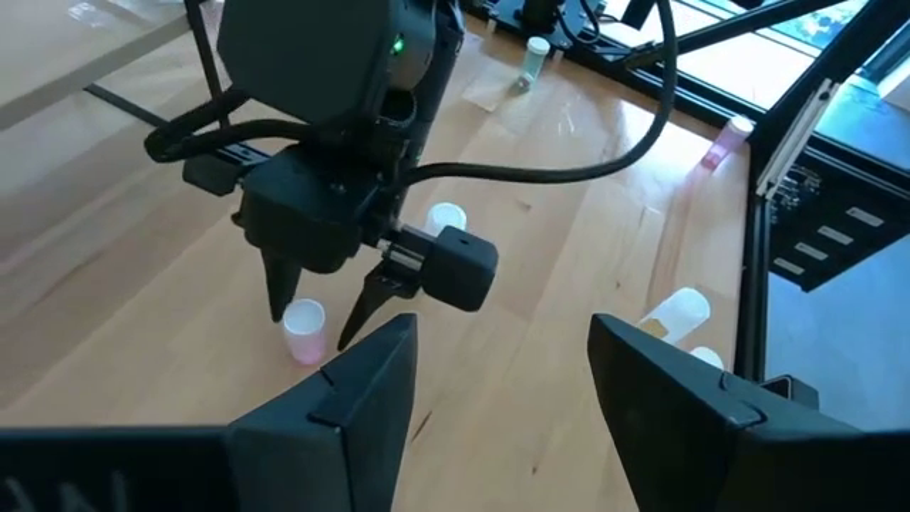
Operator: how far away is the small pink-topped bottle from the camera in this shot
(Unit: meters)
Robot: around 0.301 m
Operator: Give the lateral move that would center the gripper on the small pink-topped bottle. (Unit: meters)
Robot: 0.113 m to the left
